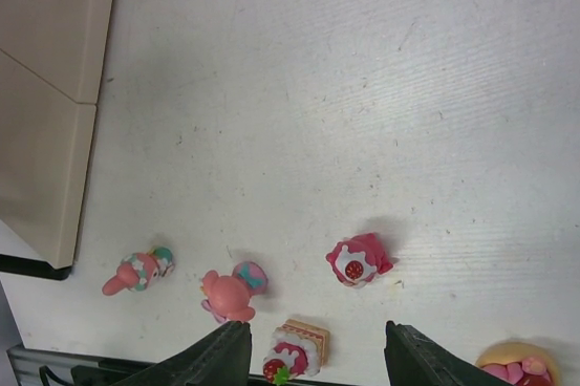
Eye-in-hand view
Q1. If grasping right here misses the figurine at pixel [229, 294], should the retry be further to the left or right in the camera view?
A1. left

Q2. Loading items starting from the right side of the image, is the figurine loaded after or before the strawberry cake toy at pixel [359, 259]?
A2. after

